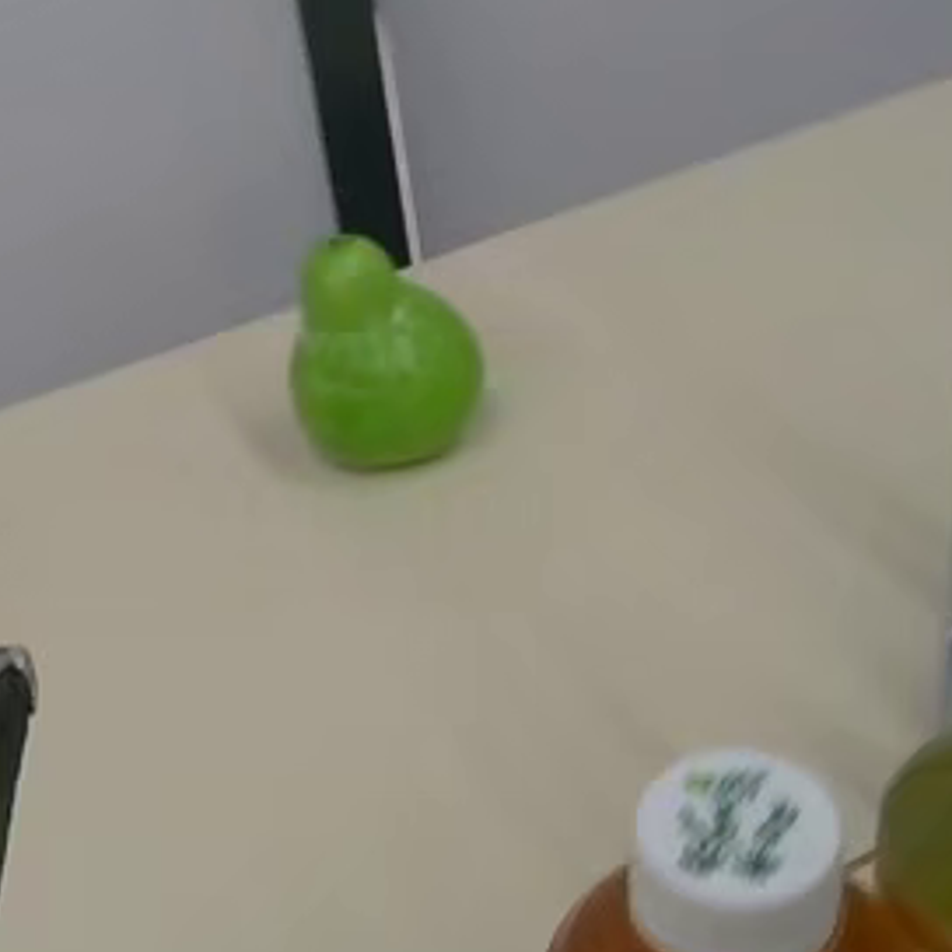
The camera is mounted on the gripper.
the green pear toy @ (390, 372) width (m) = 0.070
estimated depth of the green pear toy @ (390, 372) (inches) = 20.2
